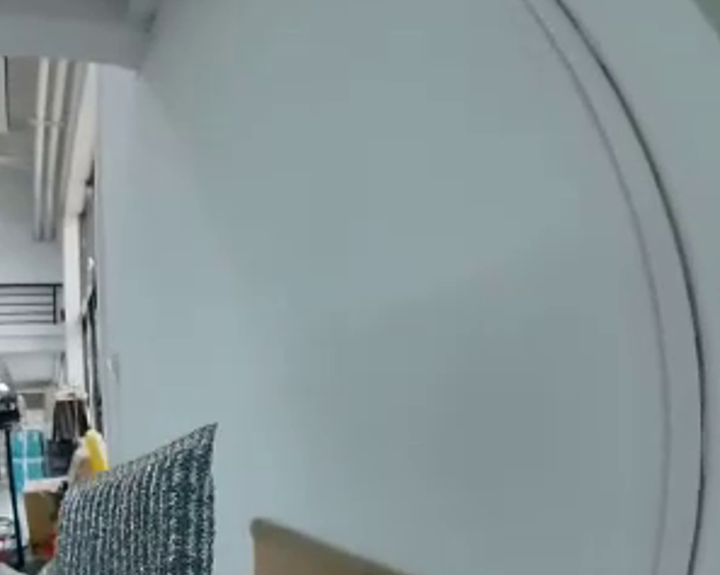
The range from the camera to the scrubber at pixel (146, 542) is 7.7 centimetres.
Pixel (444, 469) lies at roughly 35.9 centimetres from the camera.
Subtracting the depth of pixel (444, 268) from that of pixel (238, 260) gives 29.3 centimetres.
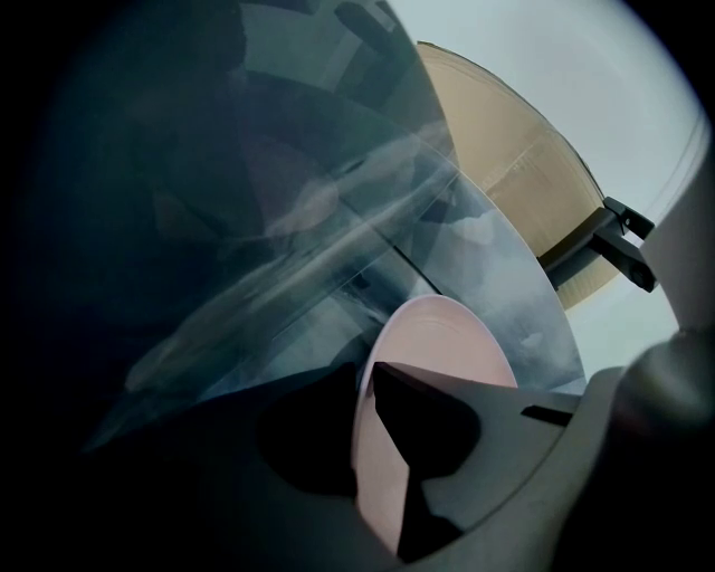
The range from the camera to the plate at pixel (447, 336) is 16.2 centimetres.
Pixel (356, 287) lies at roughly 15.5 centimetres from the camera.
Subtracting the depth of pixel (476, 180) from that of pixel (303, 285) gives -16.9 centimetres.
